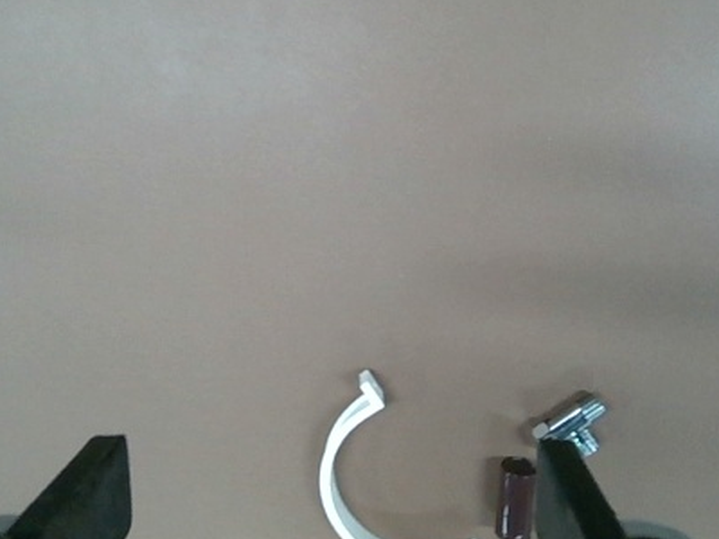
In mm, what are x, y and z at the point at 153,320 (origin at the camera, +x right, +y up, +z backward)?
(-169, -41, -583)

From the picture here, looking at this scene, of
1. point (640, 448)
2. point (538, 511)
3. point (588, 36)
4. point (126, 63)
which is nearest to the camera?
point (538, 511)

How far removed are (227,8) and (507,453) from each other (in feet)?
1.376

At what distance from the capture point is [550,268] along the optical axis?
543 mm

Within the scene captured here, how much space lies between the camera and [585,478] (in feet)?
0.451

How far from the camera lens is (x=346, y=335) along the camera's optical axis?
0.570 metres

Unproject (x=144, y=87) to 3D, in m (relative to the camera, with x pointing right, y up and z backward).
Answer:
(-0.168, 0.143, -0.538)

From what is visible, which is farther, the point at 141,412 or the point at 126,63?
the point at 141,412

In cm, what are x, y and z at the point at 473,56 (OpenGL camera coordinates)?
(8.6, 16.0, -51.0)

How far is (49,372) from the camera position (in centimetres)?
60.2

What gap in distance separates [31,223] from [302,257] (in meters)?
0.225

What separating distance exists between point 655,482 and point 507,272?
0.216 metres

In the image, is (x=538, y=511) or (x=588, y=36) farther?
(x=588, y=36)

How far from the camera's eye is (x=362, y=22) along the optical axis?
51.1 cm

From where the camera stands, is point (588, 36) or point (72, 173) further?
point (72, 173)

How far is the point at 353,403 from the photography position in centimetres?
58.0

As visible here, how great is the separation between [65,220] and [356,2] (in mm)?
292

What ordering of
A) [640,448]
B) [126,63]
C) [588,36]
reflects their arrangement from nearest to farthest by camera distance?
[588,36]
[126,63]
[640,448]

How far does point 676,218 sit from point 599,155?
3.05 inches

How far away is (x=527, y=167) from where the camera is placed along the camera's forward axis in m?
0.526

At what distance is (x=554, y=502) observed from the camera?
143 millimetres

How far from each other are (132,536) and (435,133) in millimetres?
437

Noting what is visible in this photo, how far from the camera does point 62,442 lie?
0.616m
